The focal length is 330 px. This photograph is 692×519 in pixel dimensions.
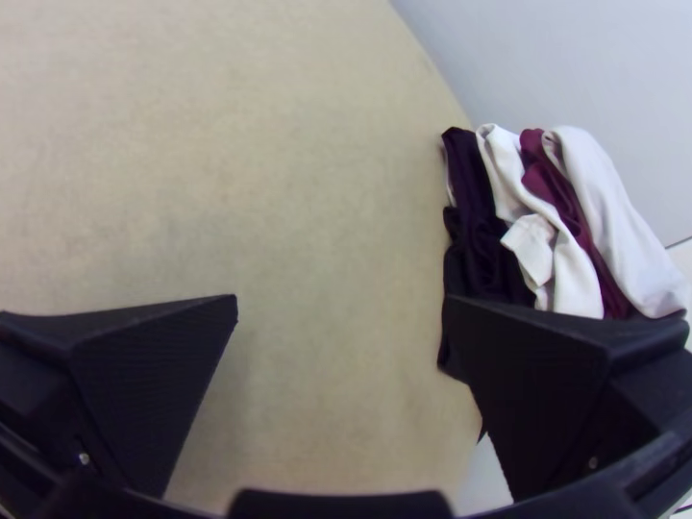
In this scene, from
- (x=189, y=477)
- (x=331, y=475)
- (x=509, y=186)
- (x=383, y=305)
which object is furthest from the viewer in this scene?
(x=509, y=186)

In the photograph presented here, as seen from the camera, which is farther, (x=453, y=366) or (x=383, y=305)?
(x=453, y=366)

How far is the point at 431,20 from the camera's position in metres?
0.45

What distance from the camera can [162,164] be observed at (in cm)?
10.9

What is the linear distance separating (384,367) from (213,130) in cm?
14.8

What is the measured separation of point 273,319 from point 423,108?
24.4cm

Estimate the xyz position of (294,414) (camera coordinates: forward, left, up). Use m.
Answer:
(0.131, 0.022, -0.068)

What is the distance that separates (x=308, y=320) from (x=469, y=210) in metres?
0.19

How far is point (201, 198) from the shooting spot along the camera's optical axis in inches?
4.70

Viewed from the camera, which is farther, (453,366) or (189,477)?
(453,366)

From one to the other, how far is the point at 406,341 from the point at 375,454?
7.0cm

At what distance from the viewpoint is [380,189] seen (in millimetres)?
203

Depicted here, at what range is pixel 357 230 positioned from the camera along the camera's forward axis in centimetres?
18.0

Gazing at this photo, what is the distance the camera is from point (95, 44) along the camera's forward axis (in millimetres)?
86

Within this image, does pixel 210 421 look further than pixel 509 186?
No

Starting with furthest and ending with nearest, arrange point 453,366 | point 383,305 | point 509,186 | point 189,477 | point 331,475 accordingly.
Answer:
point 509,186 → point 453,366 → point 383,305 → point 331,475 → point 189,477

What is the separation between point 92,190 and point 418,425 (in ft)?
0.69

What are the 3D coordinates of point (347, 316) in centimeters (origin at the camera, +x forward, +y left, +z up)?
(16.4, -0.1, -2.9)

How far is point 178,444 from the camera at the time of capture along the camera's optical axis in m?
0.07

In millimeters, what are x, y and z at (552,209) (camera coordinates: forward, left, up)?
(231, -169, 37)

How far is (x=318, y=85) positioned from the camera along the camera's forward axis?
0.594ft

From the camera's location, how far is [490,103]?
0.51 m

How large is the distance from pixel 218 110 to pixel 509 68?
1.759ft
